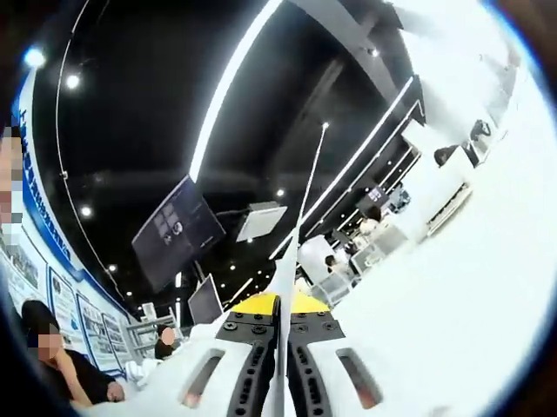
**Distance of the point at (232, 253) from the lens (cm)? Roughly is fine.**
441

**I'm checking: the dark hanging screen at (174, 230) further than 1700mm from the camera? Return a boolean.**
false

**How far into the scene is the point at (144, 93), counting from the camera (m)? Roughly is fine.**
1.24

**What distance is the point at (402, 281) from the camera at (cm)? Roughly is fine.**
38

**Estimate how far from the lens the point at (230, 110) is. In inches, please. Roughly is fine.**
78

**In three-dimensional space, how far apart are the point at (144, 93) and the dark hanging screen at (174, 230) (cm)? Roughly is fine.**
171

